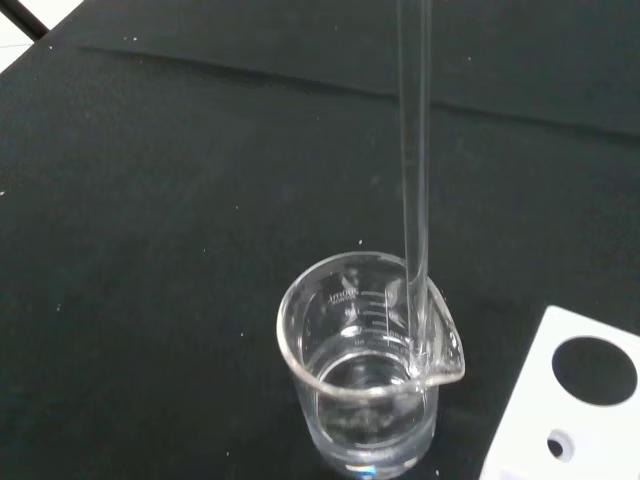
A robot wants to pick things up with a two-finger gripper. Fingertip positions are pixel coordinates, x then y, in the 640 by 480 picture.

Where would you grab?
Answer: [[263, 363], [476, 346]]

